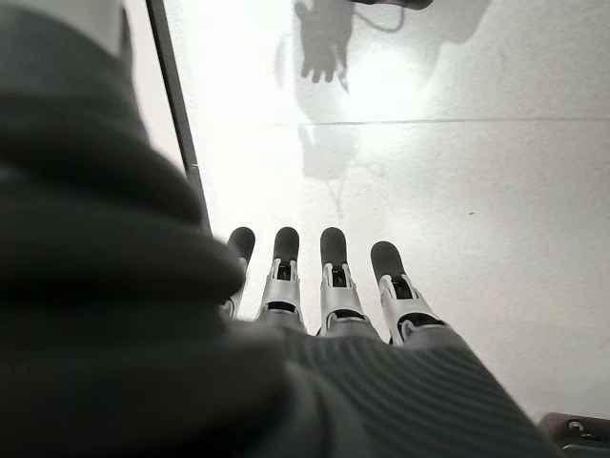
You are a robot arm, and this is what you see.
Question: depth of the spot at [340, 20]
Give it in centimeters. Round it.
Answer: about 51 centimeters

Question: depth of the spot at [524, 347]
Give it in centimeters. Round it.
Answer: about 74 centimeters

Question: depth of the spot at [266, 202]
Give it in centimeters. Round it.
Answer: about 71 centimeters

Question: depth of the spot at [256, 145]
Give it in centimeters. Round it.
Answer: about 65 centimeters

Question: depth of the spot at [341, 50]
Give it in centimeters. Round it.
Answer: about 53 centimeters

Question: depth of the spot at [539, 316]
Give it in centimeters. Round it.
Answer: about 69 centimeters

